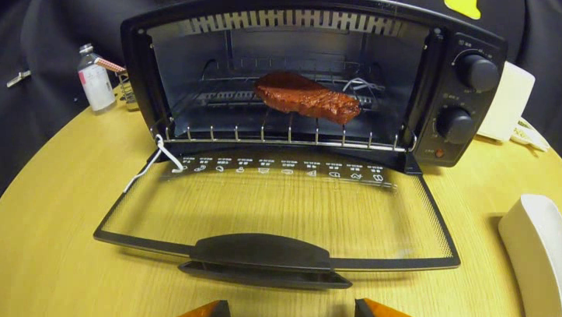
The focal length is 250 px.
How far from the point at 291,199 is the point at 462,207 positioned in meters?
0.172

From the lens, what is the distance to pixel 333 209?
19.9 cm

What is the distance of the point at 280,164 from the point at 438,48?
187 mm

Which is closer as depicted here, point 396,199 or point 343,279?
point 343,279

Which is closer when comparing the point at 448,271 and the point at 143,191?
the point at 448,271

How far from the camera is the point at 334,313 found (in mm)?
132

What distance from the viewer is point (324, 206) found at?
0.202m

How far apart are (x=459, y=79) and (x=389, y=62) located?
101mm

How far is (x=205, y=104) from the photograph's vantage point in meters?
0.292

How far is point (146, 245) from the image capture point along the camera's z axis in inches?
5.60

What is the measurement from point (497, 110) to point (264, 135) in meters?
0.344

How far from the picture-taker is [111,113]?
1.372 feet

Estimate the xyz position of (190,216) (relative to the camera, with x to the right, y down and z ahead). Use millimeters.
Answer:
(-79, 54, 203)

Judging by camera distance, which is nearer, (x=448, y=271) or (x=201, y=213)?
(x=448, y=271)

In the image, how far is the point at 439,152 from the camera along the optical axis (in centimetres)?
20.9

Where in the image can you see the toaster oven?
(315, 80)

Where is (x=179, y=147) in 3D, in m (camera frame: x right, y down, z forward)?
(-0.104, -0.016, 0.250)

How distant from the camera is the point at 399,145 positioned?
22.3cm
